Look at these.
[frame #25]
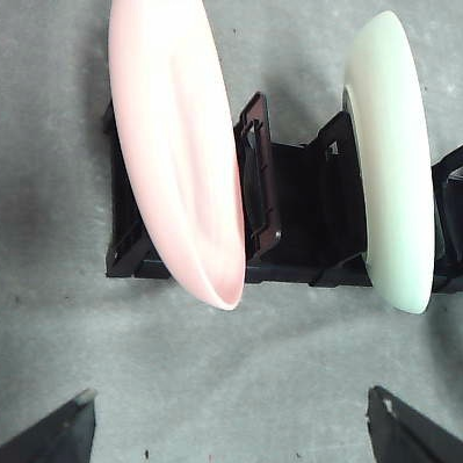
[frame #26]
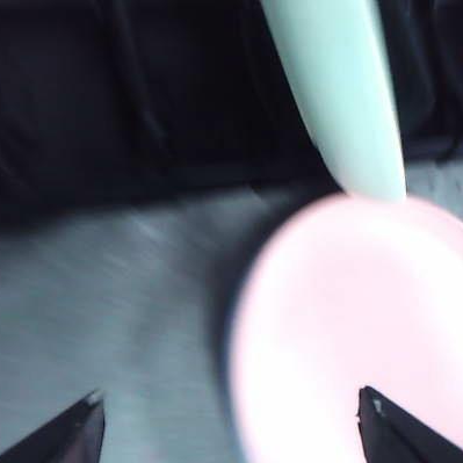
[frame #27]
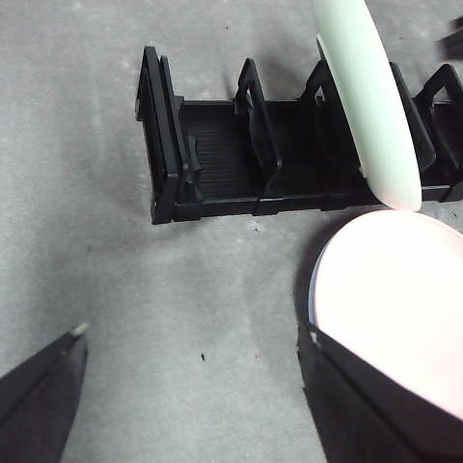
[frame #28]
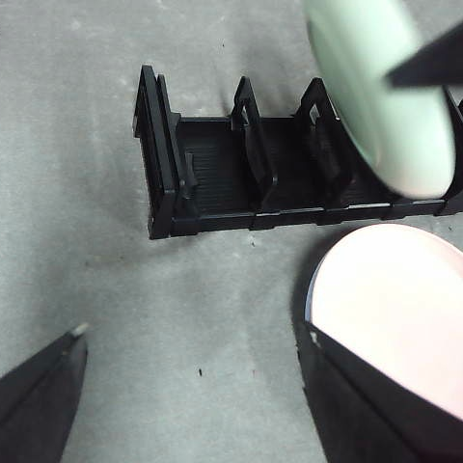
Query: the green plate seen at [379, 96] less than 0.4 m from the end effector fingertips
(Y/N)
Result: Y
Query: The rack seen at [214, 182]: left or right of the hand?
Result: right
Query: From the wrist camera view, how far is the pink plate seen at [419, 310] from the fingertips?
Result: 0.341 m
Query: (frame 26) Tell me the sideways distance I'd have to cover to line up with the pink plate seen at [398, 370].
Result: 0.095 m to the right
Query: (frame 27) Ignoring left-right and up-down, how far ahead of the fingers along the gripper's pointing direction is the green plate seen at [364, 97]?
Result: 0.192 m
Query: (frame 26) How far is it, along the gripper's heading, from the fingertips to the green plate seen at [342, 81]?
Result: 0.077 m
